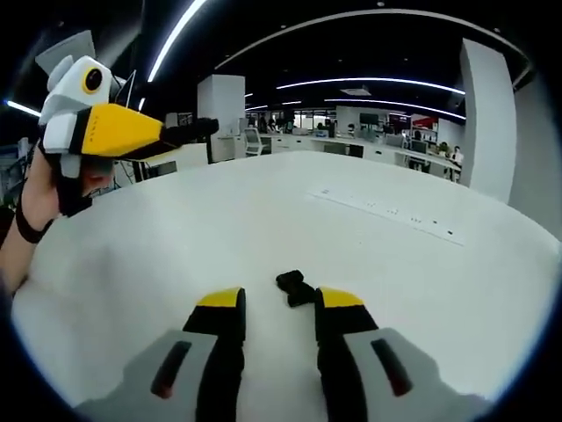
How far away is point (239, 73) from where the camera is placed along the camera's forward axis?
3.92 metres

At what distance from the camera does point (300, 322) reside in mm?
107

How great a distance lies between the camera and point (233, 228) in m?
0.23

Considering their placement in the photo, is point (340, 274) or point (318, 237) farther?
point (318, 237)

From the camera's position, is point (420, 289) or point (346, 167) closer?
point (420, 289)

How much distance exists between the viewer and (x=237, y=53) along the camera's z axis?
285.2 centimetres

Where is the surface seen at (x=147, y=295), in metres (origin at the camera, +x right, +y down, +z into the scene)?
(-0.112, 0.072, 0.115)

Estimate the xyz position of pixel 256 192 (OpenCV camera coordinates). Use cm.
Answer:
(-4.4, -3.3, 35.0)

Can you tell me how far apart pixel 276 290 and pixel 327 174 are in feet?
1.36

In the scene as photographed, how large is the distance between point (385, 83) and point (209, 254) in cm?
539.5

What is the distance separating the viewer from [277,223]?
23.6cm

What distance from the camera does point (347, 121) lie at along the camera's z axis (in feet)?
14.43

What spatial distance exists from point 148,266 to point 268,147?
11.166 feet

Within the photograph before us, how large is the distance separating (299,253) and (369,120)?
4929 millimetres

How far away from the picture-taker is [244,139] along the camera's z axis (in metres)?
3.53

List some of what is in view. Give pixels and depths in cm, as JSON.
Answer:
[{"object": "flat white strip", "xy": [387, 212], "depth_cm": 26.7}]

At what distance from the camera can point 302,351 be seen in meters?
0.09

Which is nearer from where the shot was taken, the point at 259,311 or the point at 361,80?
the point at 259,311
